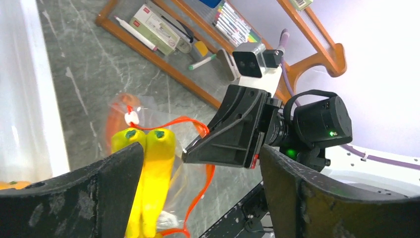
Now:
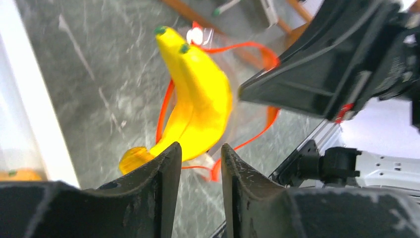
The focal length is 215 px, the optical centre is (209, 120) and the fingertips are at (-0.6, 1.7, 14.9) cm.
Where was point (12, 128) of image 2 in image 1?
[16, 149]
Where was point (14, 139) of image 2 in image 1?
[16, 158]
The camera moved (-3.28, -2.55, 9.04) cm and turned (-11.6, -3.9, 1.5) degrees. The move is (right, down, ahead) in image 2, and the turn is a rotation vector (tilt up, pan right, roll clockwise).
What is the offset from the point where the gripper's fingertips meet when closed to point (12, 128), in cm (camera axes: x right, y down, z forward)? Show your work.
Same point in image 1: (16, 149)
Lens distortion: small
With the camera's turn undone = (16, 149) rotated by (11.6, 3.9, -1.5) degrees = (43, 109)
Shift in x = 43 - 12 = 31 px
Pixels from centre = 43 - 209 = -166 px
Depth = (focal length × move right - pixels from centre × move ahead) / shift = (215 × (-3.28) - (-166) × 9.04) / 31 = (-705.2 - (-1500.64)) / 31 = 795.44 / 31 = 25.7 cm
Right of the camera ≈ -24.0 cm
Down from the camera ≈ 1.0 cm
From the fingertips = (right, down, depth) - fingertips = (-24.0, 1.0, 25.7) - (-0.6, 1.7, 14.9) = (-23.4, -0.7, 10.8) cm
Would the fingertips close on that exact spot? no
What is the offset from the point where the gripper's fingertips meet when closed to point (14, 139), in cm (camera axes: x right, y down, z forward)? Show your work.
Same point in image 1: (16, 158)
Lens distortion: small
With the camera's turn undone = (16, 158) rotated by (11.6, 3.9, -1.5) degrees = (44, 118)
Shift in x = 44 - 14 = 30 px
Pixels from centre = 44 - 209 = -165 px
Depth = (focal length × move right - pixels from centre × move ahead) / shift = (215 × (-3.28) - (-165) × 9.04) / 30 = (-705.2 - (-1491.6)) / 30 = 786.4 / 30 = 26.2 cm
Right of the camera ≈ -24.2 cm
Down from the camera ≈ 2.3 cm
From the fingertips = (right, down, depth) - fingertips = (-24.2, 2.3, 26.2) - (-0.6, 1.7, 14.9) = (-23.6, 0.6, 11.3) cm
Would the fingertips close on that exact spot? no
